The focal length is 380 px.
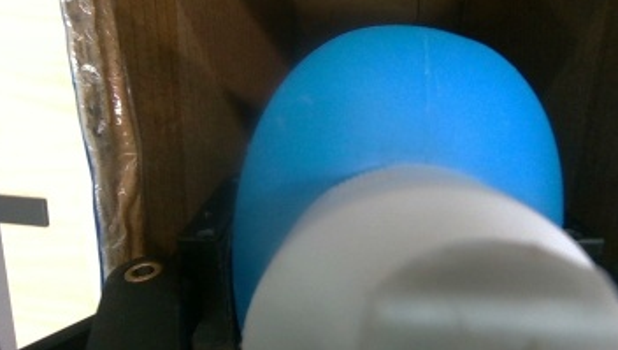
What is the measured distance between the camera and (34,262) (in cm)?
29.8

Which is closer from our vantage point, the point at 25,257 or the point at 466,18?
the point at 466,18

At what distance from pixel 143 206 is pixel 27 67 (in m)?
0.257

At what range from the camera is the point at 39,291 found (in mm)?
303

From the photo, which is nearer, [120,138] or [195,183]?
[120,138]

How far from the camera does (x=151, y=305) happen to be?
0.218 ft

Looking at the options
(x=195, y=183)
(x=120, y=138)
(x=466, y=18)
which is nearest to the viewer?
(x=120, y=138)

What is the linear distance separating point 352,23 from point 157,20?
6.05 inches

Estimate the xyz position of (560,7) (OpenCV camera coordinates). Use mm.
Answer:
(67, -44, 96)

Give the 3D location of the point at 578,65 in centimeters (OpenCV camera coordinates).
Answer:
(6.4, -2.6, 8.5)

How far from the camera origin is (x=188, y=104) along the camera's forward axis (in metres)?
0.092

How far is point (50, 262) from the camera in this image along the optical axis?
11.63 inches

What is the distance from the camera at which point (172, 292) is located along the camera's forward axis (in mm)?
69

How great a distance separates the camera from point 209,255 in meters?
0.078

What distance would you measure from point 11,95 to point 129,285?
0.272 metres

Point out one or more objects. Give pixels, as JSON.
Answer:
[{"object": "blue bottle", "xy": [408, 125]}, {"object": "white cap", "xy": [438, 284]}]

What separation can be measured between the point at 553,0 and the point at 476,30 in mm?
78

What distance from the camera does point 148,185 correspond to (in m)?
0.076
